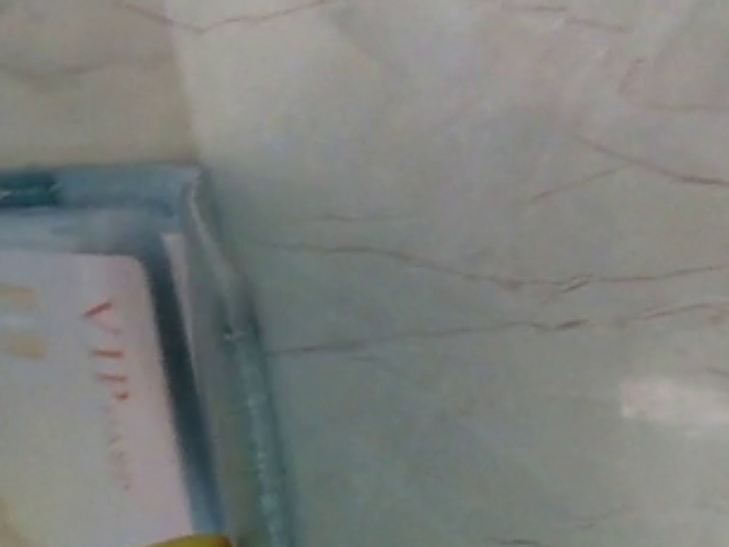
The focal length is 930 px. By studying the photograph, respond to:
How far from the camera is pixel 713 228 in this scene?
109 millimetres

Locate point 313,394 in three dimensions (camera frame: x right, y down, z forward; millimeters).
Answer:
(-7, 18, 145)

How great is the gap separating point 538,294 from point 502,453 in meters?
0.025

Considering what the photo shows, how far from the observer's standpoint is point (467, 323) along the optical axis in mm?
129

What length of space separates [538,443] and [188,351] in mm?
51

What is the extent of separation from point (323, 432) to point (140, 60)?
6.2cm

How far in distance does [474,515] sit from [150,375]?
51mm

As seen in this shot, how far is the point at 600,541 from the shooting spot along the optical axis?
130mm

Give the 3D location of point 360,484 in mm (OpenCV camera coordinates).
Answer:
(0, 32, 146)

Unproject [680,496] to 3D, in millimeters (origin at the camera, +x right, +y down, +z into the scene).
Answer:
(43, 30, 122)

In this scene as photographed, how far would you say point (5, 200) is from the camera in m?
0.148

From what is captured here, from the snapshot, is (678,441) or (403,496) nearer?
(678,441)

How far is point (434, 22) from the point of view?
0.118 meters

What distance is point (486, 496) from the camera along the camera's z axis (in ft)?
0.446

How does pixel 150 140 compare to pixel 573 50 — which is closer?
pixel 573 50

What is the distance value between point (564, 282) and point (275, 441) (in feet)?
0.180

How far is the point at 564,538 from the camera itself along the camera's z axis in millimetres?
132

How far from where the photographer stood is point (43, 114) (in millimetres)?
152

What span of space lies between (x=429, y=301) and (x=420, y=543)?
3.9cm

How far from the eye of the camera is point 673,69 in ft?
0.348

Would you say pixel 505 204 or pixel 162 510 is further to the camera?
pixel 162 510
